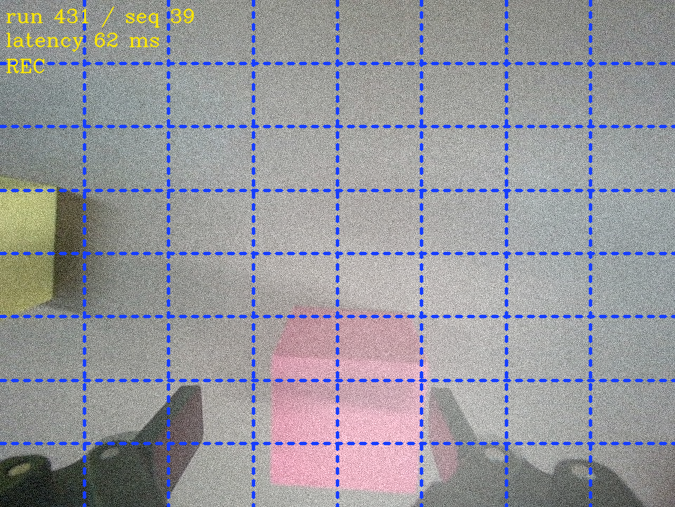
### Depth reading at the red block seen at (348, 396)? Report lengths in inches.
I'd say 6.4 inches.

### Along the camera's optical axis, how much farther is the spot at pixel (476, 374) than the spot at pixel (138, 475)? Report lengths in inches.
Around 5.2 inches deeper.

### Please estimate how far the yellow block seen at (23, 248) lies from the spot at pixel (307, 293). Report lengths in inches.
roughly 5.5 inches

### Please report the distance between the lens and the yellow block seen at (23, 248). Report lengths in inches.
Somewhere near 7.7 inches.

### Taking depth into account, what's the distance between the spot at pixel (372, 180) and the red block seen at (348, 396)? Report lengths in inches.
Somewhere around 4.0 inches.

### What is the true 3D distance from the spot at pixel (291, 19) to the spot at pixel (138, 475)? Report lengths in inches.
About 7.4 inches apart.

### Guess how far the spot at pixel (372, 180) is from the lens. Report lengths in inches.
Roughly 8.0 inches from the viewpoint.

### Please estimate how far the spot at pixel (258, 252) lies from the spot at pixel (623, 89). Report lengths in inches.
The distance is about 7.6 inches.

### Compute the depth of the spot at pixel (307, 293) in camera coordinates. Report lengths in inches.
The depth is 8.5 inches.

